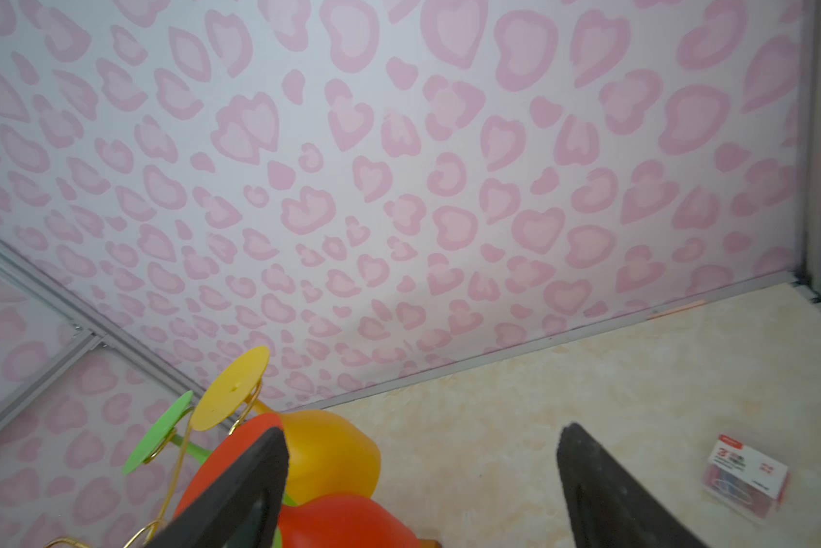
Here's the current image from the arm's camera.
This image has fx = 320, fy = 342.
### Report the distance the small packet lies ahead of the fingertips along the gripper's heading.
4.7 inches.

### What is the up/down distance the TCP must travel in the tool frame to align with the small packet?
8.6 inches down.

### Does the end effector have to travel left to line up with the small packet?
No.

